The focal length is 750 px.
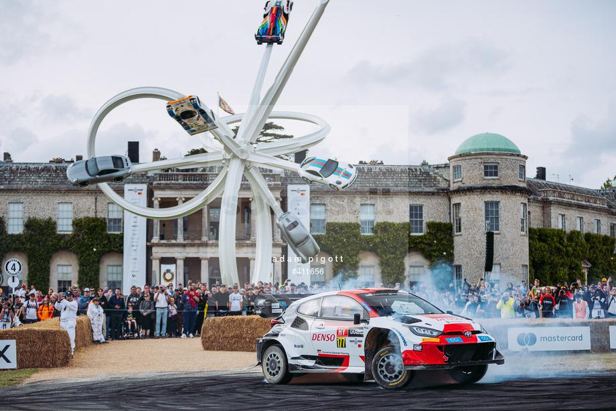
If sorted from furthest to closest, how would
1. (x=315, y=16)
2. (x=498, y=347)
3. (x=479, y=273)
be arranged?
(x=479, y=273) → (x=315, y=16) → (x=498, y=347)

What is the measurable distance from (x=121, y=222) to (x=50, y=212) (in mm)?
4708

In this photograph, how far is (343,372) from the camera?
491 inches

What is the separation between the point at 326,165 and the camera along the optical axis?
94.8 ft

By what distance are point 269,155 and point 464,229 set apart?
22057 mm

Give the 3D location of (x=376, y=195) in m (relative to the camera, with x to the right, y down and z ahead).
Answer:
(4.73, -0.67, 51.78)

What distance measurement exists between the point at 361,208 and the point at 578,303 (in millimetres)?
29337

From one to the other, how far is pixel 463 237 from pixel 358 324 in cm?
3861

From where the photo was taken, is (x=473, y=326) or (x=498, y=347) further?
(x=498, y=347)

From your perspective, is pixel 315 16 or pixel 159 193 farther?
pixel 159 193

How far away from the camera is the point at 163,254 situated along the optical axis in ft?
164

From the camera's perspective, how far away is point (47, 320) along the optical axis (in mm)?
21672

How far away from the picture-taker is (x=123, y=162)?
28.7 meters

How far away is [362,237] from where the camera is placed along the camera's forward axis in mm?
50625

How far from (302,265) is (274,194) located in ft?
16.8

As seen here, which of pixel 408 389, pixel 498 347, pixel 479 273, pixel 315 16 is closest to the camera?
pixel 408 389

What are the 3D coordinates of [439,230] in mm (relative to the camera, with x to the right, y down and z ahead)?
(8910, 1700, 50906)

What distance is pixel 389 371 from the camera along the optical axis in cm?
1193

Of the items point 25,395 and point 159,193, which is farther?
point 159,193

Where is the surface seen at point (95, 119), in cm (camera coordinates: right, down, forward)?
(-851, -344, 3009)

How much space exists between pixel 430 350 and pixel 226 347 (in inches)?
465

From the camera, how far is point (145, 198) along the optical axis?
166 feet

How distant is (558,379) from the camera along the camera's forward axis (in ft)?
43.2
